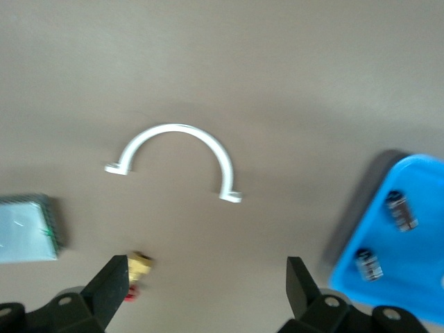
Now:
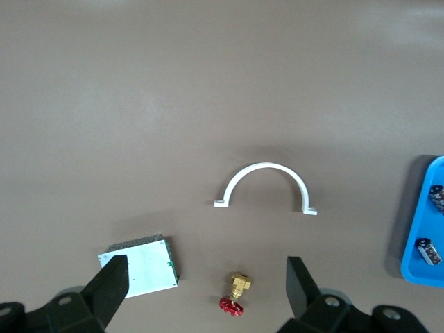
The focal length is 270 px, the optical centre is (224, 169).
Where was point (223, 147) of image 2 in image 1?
[127, 94]
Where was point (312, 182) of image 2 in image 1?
[241, 159]
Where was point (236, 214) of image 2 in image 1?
[138, 183]
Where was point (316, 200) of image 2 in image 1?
[242, 183]
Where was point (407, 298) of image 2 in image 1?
hidden
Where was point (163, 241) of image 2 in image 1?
[38, 206]
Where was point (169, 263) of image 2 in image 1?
[47, 233]
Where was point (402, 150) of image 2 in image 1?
[366, 137]
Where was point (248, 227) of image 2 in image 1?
[153, 201]
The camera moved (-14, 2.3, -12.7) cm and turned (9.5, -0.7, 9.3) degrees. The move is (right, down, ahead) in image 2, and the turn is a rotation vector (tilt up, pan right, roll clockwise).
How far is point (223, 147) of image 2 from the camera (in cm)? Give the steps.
Match in image 1: (127, 94)
Lens distortion: small
Corrected for the turn = (127, 94) rotated by (-9.5, 0.7, -9.3) degrees = (126, 156)
Parallax in x = 126 - 223 = -97 px
Pixels from centre = 126 - 224 = -98 px
Depth = (focal length × move right - pixels from centre × move ahead) / parallax = (270 × (-14) - (-98) × (-12.7)) / (-97) = (-3780 - 1244.6) / (-97) = -5024.6 / (-97) = 51.8 cm
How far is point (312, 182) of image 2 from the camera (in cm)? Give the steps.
Match in image 1: (241, 159)
Lens distortion: small
Corrected for the turn = (241, 159) rotated by (-9.5, 0.7, -9.3) degrees = (246, 201)
Parallax in x = 246 - 312 = -66 px
Pixels from centre = 246 - 224 = 22 px
Depth = (focal length × move right - pixels from centre × move ahead) / parallax = (270 × (-14) - 22 × (-12.7)) / (-66) = (-3780 - (-279.4)) / (-66) = -3500.6 / (-66) = 53.0 cm
